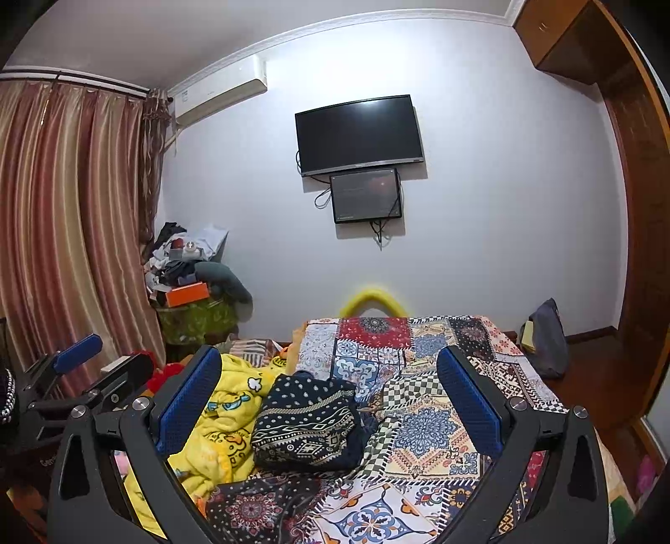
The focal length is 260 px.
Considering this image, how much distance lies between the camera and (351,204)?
1.335 meters

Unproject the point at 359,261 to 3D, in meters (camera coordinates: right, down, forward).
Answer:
(0.184, -0.089, 1.463)

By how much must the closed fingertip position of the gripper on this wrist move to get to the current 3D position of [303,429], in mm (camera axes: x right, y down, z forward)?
(-42, 228, 262)

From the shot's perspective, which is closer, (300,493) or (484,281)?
(300,493)

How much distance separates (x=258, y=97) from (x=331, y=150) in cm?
70.1

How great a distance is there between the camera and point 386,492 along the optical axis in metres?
0.277

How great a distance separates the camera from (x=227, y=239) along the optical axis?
64.88 inches

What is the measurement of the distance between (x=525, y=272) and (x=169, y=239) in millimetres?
2341

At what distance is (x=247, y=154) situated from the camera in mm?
1489

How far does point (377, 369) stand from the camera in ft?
2.208

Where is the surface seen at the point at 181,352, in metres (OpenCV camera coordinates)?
(-0.969, 0.496, 1.466)

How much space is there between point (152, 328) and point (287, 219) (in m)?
1.113

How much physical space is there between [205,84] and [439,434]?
2192mm

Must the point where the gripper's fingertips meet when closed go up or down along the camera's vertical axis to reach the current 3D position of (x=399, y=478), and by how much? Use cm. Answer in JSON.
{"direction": "down", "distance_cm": 28.0}

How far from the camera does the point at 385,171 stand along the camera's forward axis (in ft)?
4.101

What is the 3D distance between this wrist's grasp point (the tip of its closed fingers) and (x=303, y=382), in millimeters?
432

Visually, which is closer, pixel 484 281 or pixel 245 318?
pixel 484 281

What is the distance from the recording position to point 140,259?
1.398m

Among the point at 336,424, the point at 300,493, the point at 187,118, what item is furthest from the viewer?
the point at 187,118

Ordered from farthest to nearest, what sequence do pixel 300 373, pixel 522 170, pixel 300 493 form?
1. pixel 522 170
2. pixel 300 373
3. pixel 300 493

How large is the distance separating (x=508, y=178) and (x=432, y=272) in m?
0.734

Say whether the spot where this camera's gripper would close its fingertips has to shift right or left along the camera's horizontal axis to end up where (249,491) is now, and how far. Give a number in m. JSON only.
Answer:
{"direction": "left", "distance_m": 0.139}

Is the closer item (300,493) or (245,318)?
(300,493)

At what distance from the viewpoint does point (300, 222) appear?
59.15 inches

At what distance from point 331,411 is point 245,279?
4.516ft

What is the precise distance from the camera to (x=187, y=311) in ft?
4.344

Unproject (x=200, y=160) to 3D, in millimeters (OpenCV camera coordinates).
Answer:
(-926, -855, 1583)
